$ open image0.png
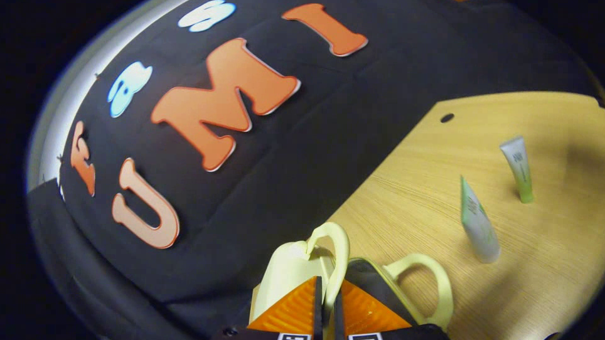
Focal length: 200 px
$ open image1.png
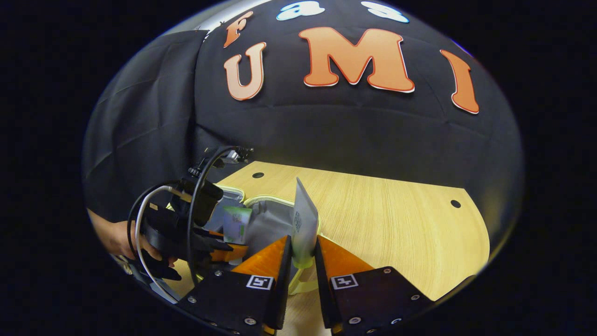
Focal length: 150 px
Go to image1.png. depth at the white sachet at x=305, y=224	10.6 centimeters.
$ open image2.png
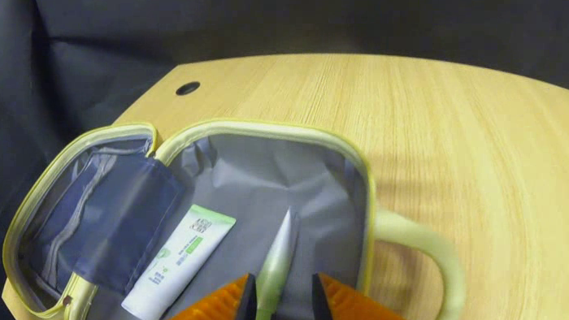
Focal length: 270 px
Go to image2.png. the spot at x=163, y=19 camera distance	43.8 centimeters.
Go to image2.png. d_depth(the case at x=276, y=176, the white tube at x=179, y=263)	7.0 centimeters.
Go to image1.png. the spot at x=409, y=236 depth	28.5 centimeters.
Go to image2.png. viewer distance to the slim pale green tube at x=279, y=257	20.1 centimeters.
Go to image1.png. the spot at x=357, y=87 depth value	37.6 centimeters.
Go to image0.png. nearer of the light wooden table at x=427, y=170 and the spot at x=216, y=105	The light wooden table at x=427, y=170.
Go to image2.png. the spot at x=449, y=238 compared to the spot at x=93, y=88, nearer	The spot at x=449, y=238.
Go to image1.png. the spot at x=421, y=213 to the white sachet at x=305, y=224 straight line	46.4 centimeters.
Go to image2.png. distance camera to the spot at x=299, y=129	22.6 centimeters.
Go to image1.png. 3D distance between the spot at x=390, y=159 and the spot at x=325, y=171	27.5 centimeters.
